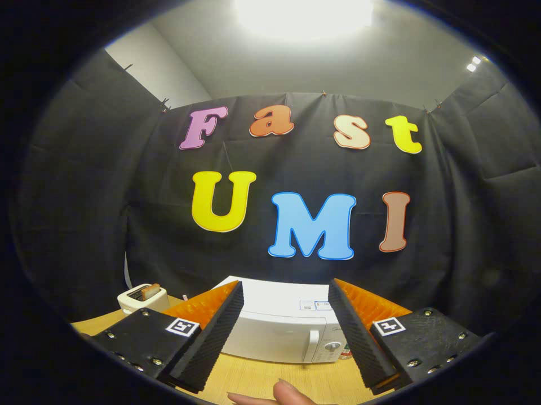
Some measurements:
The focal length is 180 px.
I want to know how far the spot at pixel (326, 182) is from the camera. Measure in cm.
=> 69.2 centimetres
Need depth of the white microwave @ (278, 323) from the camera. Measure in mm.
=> 318 millimetres
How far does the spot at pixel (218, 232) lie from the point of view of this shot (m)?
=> 0.742 metres
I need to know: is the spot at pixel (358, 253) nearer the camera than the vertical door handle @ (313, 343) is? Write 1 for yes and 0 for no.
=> 0
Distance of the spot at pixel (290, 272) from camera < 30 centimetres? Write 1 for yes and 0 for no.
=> 0
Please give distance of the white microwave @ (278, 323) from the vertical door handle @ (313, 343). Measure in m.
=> 0.105 metres
